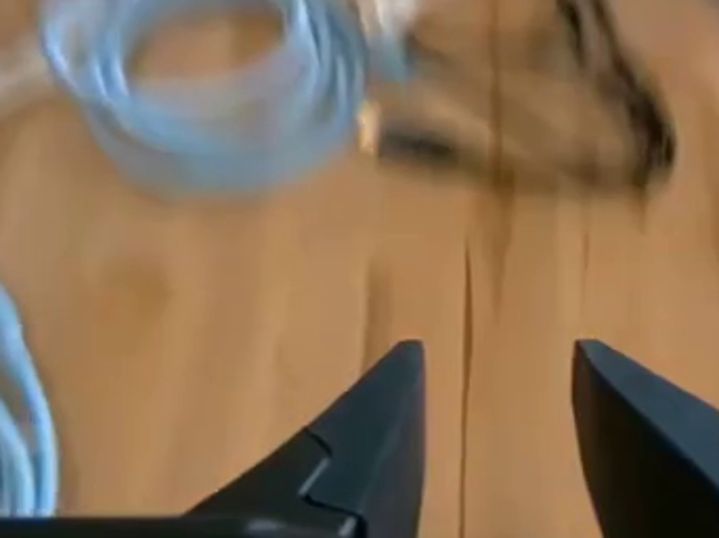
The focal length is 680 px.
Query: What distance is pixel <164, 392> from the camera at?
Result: Approx. 29.3 cm
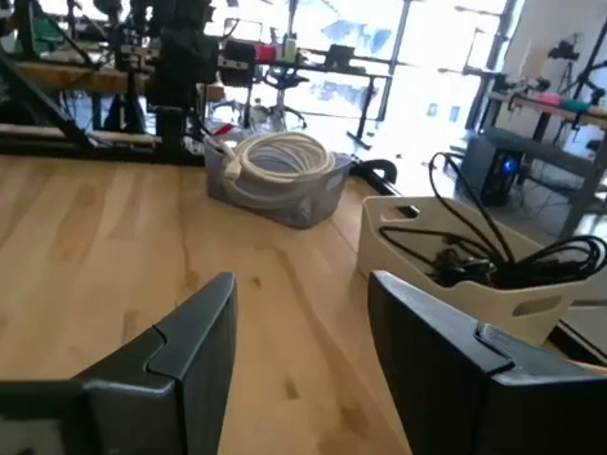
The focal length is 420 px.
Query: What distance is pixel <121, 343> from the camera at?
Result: Approx. 31.8 cm
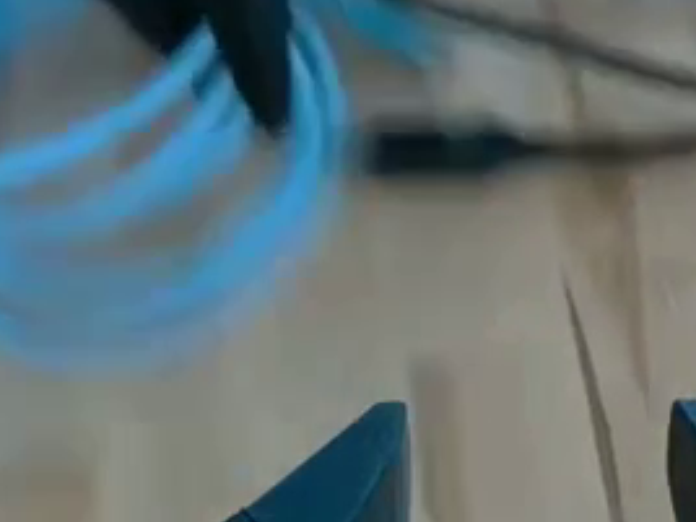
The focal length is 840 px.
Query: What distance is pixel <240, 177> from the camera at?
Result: Approx. 26.3 cm
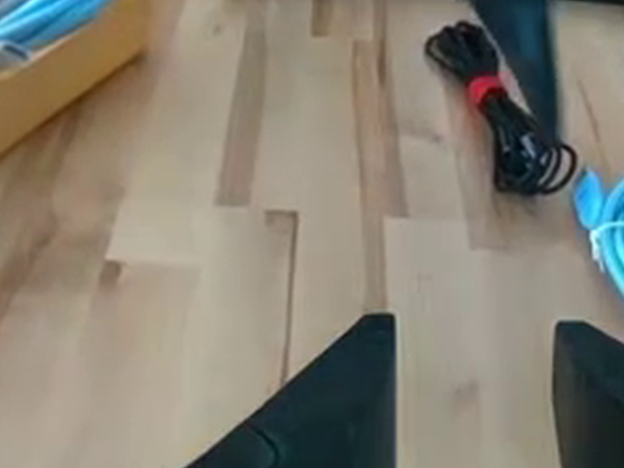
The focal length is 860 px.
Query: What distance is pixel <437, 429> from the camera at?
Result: Approx. 33.9 cm
